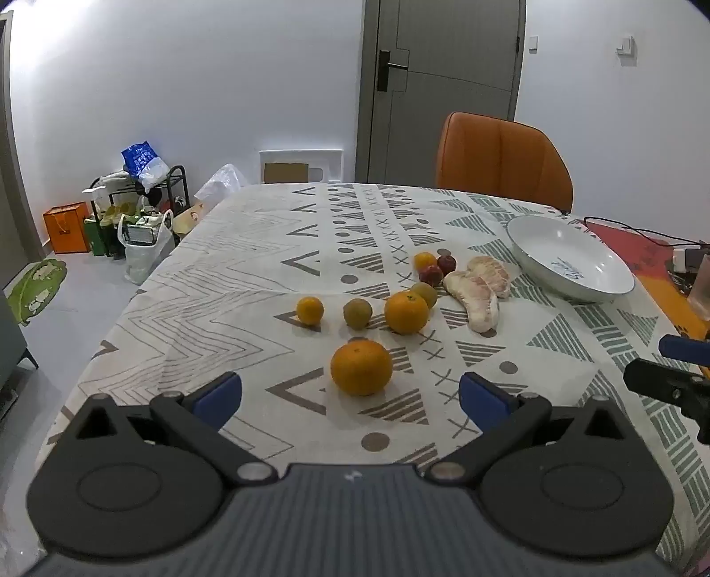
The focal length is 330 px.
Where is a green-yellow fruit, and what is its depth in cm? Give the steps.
Position in the image: (358, 311)
Edges: (349, 326), (364, 299)
Apparent size = √((364 − 349)² + (326 − 299)²) = 31 px
Physical size ≈ 2.7 cm
Depth = focal length × physical size / apparent size = 330 × 2.7 / 31 = 28.7 cm
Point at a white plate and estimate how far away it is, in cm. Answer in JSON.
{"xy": [553, 251], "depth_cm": 44.1}
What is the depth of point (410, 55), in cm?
137.4
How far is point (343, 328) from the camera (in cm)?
29.7
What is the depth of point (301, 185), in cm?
60.3
